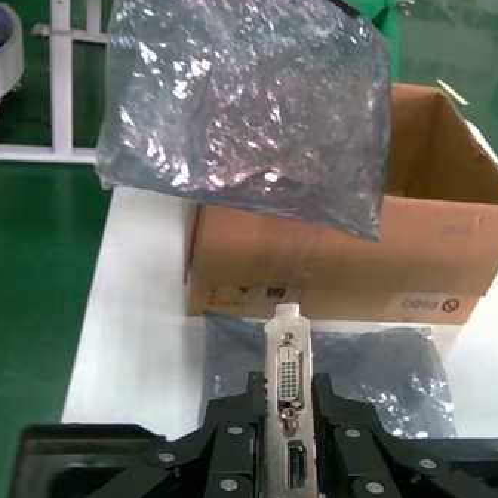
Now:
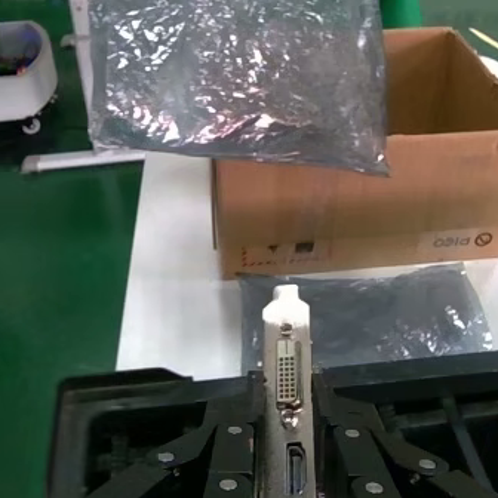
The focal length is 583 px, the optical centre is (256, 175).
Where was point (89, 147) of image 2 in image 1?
[48, 143]
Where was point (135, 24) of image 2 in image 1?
[159, 56]
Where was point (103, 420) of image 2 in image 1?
[65, 477]
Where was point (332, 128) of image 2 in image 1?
[336, 188]
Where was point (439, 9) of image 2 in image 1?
[410, 56]
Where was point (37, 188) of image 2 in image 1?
out of view
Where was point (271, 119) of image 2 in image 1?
[281, 173]
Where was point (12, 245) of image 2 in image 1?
out of view
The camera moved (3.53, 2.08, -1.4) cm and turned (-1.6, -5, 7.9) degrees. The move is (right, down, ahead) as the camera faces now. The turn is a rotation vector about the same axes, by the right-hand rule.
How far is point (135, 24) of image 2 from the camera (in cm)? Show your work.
Match in image 1: (159, 56)
Lens distortion: small
Corrected for the turn = (159, 56) rotated by (1.6, 5, -7.9) degrees = (194, 51)
Parallax in x = 194 - 135 = 59 px
Pixels from centre = 194 - 256 = -62 px
Depth = (focal length * move right - pixels from centre * move ahead) / parallax = (583 * 3.53 - (-62) * (-1.4)) / 59 = (2057.99 - 86.8) / 59 = 1971.19 / 59 = 33.4 cm
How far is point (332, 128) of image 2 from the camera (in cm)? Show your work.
Match in image 1: (336, 188)
Lens distortion: small
Corrected for the turn = (336, 188) rotated by (1.6, 5, -7.9) degrees = (388, 157)
Parallax in x = 388 - 332 = 56 px
Pixels from centre = 388 - 256 = 132 px
Depth = (focal length * move right - pixels from centre * move ahead) / parallax = (583 * 3.53 - 132 * (-1.4)) / 56 = (2057.99 - (-184.8)) / 56 = 2242.79 / 56 = 40.0 cm
